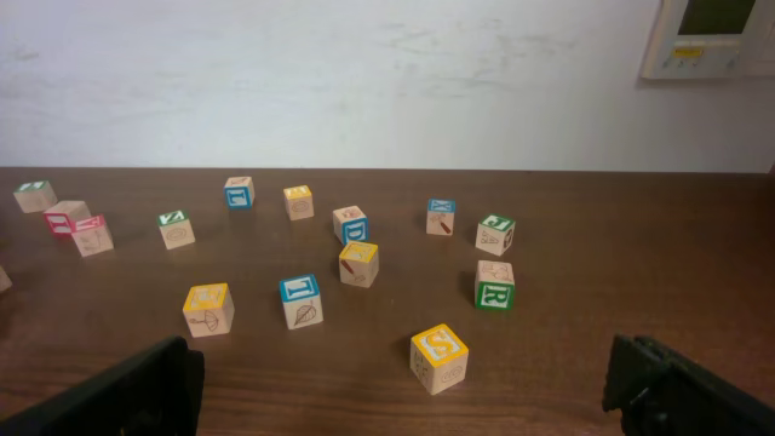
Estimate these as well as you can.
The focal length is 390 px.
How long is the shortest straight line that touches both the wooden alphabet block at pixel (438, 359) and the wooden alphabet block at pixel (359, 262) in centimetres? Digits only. 9.8
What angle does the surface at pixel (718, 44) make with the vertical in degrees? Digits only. 1
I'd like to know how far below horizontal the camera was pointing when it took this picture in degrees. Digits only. 30
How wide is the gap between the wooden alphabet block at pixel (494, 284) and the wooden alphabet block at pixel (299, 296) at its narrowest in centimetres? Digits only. 13.1
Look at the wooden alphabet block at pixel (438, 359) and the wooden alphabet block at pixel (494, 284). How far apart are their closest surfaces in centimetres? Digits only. 6.8
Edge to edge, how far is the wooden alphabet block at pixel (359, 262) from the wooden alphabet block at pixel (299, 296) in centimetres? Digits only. 3.8
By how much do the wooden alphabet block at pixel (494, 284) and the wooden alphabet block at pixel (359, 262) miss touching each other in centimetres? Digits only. 9.2
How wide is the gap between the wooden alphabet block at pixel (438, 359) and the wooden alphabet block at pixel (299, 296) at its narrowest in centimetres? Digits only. 8.8
